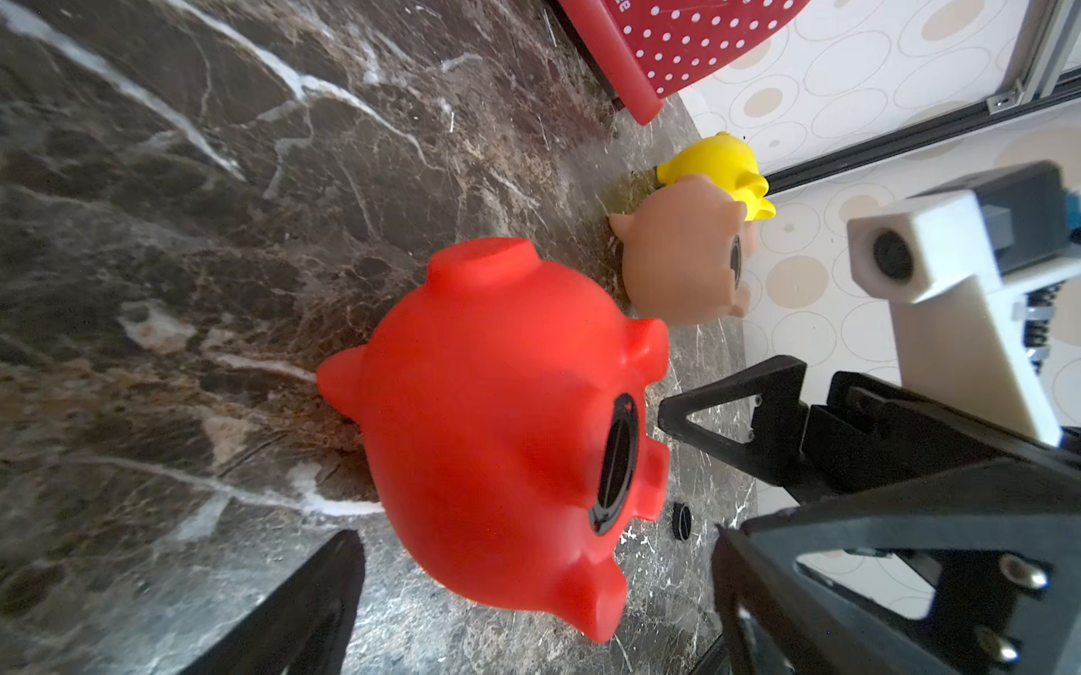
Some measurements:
If a tool sweeps the pig located at 491,419 rightward in the camera image, does the pig located at 491,419 get closer to the loose black plug located at 679,521?
Yes.

Is the pig located at 491,419's pixel column index in the image higher than the peach-pink piggy bank located at 679,264's?
No.

